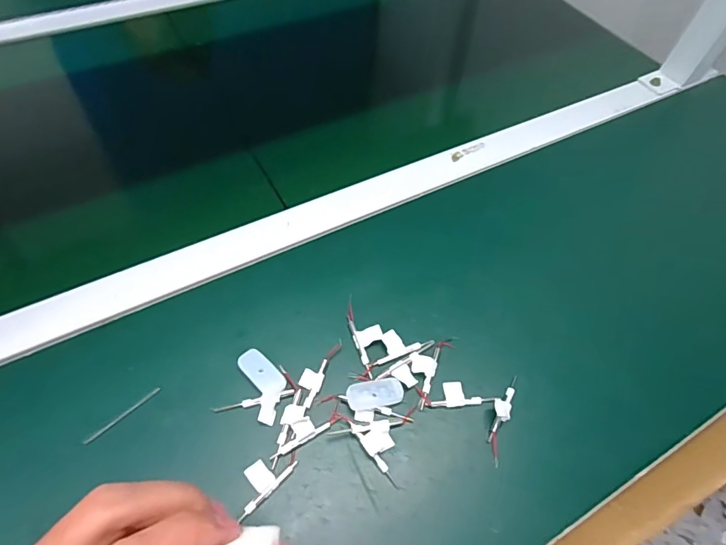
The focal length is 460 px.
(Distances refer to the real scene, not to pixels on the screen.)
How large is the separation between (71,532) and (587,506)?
32.6 centimetres

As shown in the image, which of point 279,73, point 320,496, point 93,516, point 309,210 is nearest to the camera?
point 93,516

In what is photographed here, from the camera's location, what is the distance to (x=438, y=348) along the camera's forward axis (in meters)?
0.382

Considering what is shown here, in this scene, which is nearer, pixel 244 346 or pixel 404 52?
pixel 244 346

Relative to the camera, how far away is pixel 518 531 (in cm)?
32.1

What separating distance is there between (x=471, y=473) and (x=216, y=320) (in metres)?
0.232

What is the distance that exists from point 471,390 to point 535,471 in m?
0.072

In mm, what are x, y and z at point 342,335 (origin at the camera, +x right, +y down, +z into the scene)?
(-17, 52, 379)

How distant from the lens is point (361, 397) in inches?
13.66

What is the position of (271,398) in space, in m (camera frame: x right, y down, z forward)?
(-0.068, 0.094, 0.344)

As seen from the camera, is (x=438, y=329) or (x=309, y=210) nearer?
(x=438, y=329)

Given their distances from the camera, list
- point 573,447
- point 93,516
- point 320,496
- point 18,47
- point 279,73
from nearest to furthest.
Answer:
1. point 93,516
2. point 320,496
3. point 573,447
4. point 18,47
5. point 279,73

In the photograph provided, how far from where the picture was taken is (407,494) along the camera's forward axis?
0.327 meters

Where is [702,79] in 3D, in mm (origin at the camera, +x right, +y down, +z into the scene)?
(450, -255, 613)

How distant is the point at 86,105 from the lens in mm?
774

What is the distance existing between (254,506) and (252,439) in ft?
0.142

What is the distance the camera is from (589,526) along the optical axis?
1.088 ft

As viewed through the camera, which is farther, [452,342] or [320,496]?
[452,342]

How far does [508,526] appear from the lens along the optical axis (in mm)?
322

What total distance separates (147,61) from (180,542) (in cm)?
82.7

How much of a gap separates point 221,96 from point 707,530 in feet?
3.601

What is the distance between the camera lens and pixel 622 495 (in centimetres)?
34.6

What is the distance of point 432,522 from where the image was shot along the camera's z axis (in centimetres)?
32.1
